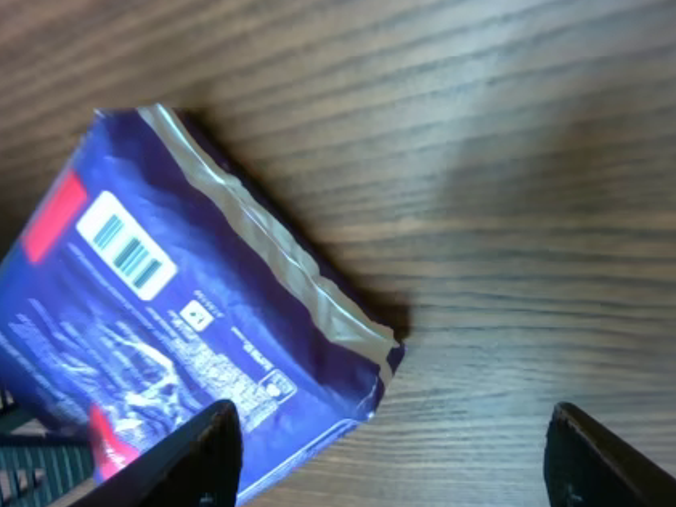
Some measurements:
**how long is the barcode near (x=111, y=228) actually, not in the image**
Physically, the barcode near (x=111, y=228) is about 3 cm in length.

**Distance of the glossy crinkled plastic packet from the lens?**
Seen from the camera, the glossy crinkled plastic packet lies at a depth of 16 cm.

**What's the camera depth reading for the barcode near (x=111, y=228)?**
From the look of it, the barcode near (x=111, y=228) is 16 cm from the camera.

